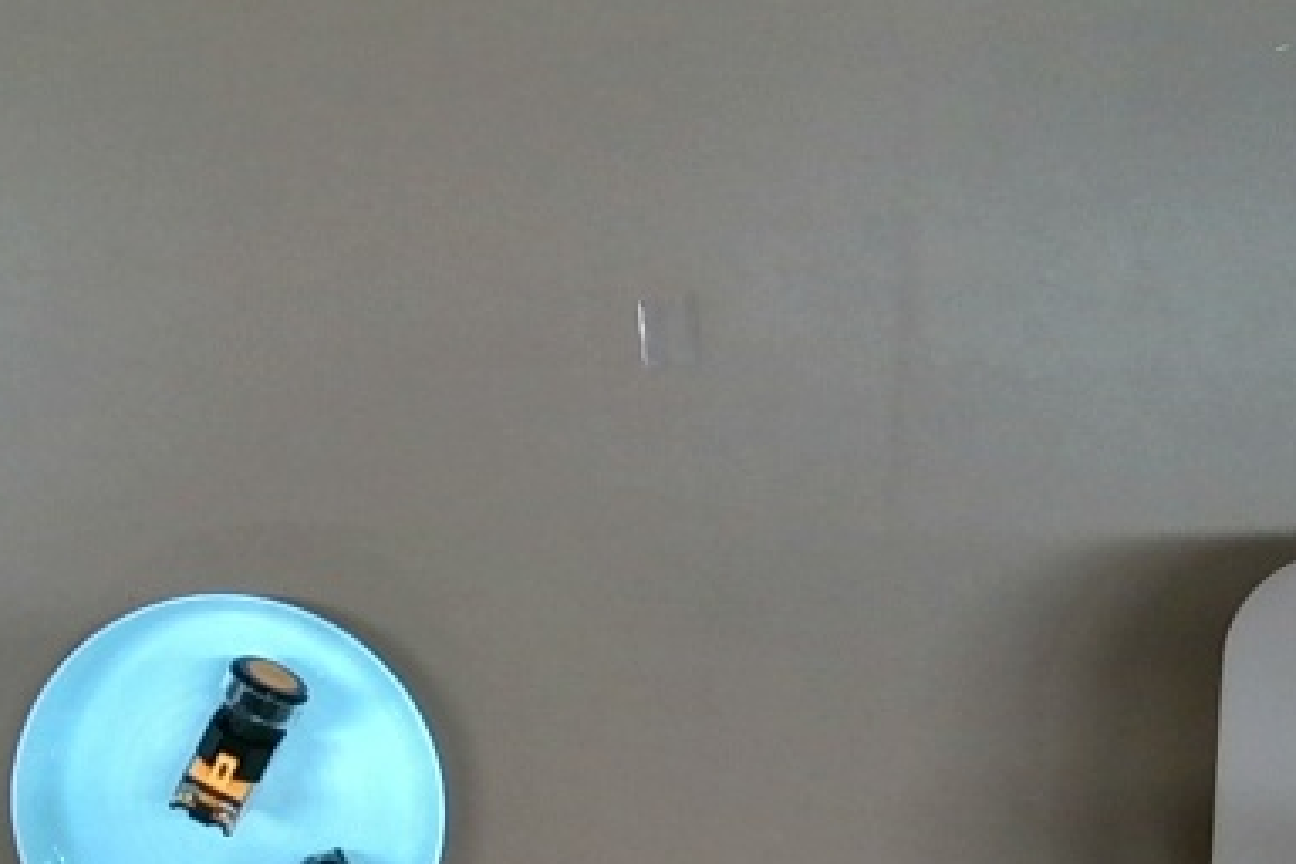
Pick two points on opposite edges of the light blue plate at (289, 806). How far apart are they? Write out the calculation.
Actual size ~ 18.5 cm
Edge pixels: (15, 806), (443, 806)
Apparent size = 443 - 15 = 428 px
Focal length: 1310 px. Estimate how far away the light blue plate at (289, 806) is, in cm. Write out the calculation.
Distance = focal length * actual size / apparent size = 1310 * 18.5 / 428 = 56.6 cm
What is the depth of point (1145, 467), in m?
0.534
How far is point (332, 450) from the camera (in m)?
0.549
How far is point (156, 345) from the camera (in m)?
0.546
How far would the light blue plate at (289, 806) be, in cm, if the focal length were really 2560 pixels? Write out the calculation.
Distance = focal length * actual size / apparent size = 2560 * 18.5 / 428 = 110.7 cm
